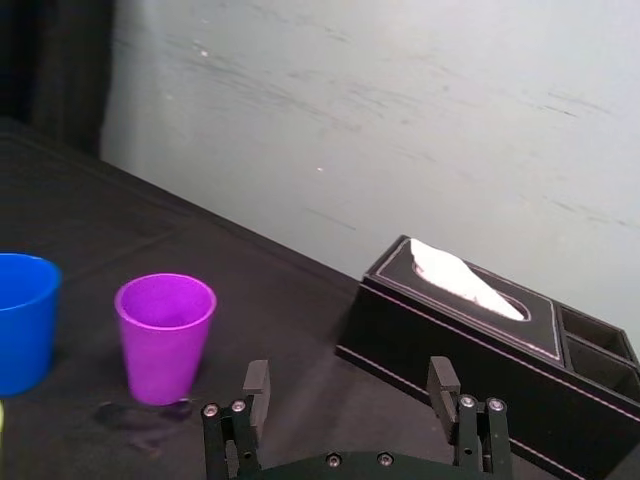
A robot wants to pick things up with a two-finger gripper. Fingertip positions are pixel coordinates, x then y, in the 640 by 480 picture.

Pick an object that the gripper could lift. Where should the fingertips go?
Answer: [[97, 330], [225, 333]]

